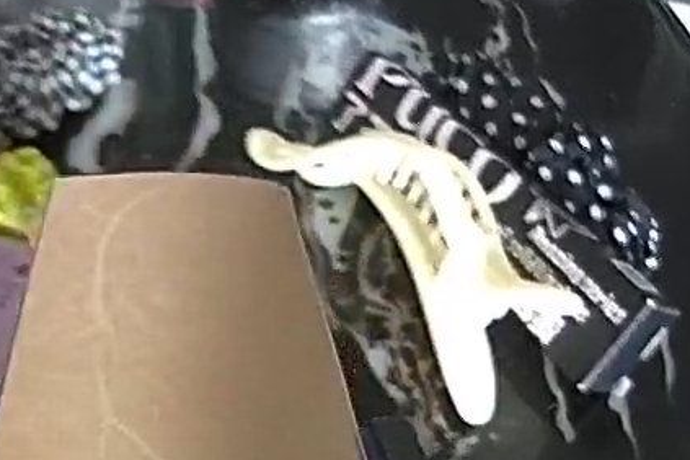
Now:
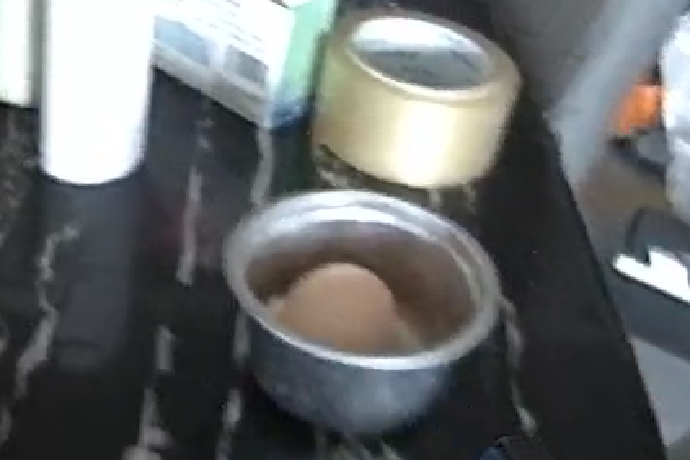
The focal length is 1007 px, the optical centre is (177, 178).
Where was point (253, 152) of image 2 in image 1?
out of view
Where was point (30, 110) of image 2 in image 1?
out of view
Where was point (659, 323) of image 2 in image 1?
out of view
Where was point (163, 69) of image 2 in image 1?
out of view
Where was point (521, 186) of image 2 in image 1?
out of view
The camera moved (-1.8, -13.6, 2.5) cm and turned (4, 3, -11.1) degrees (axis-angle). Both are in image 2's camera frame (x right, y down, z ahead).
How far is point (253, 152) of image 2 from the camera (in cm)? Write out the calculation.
Match in image 1: out of view, so can't triangulate
Estimated depth ≈ 50.4 cm
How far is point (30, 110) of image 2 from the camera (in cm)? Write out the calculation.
Match in image 1: out of view, so can't triangulate
Estimated depth ≈ 51.8 cm
